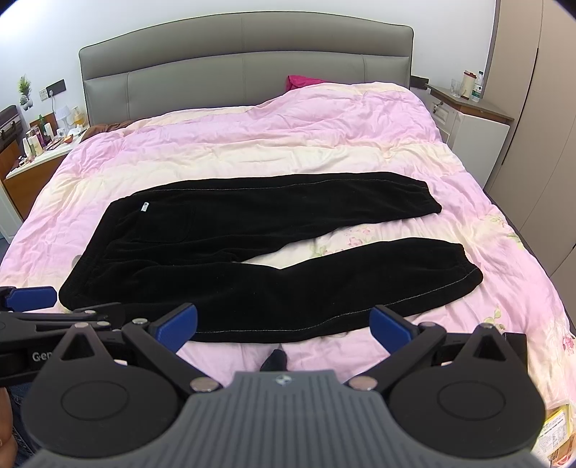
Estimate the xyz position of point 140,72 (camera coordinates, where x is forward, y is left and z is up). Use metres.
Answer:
(1.036, 0.755, 0.871)

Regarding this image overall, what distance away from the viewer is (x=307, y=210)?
0.65 meters

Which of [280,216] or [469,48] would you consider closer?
[280,216]

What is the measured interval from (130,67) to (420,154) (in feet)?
4.73

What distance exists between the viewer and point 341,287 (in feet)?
1.60

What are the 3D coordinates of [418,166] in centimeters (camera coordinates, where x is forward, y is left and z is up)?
(81.5, -44.8, 25.5)

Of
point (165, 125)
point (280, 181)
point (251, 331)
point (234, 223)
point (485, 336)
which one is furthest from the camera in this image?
point (165, 125)

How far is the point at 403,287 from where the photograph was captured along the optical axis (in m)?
0.49

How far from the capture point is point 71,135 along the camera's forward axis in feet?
3.56

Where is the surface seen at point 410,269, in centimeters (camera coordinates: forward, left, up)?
(52.0, -26.0, -6.0)

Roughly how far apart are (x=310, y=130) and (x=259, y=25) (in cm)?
72.0

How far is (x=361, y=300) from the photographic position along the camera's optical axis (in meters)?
0.47

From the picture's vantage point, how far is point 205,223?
61.0 centimetres

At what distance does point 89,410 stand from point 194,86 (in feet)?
4.63

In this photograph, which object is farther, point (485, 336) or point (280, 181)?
point (280, 181)

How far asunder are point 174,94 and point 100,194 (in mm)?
732

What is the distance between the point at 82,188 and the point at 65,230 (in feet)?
0.71

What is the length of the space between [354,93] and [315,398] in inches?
49.08

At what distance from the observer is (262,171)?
754 mm

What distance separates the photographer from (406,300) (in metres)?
0.48

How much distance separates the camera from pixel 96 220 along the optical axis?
24.03 inches

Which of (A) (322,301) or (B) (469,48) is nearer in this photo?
(A) (322,301)

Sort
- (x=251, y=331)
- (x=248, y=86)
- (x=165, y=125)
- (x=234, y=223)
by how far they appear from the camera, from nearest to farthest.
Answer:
(x=251, y=331), (x=234, y=223), (x=165, y=125), (x=248, y=86)
